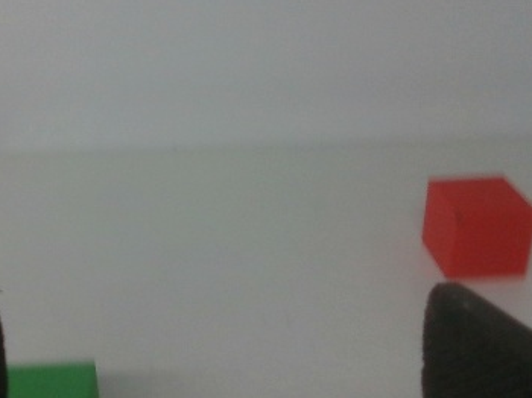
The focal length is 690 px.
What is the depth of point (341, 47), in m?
0.61
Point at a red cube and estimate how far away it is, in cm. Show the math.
Position in the image: (481, 216)
Edge pixels: (479, 178), (479, 275)
Size in pixels = 275 - 178 = 97 px
Physical size ~ 6.5 cm
Distance = focal length * physical size / size in pixels = 690 * 6.5 / 97 = 46.2 cm
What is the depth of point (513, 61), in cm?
62.2
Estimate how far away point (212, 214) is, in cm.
52.3
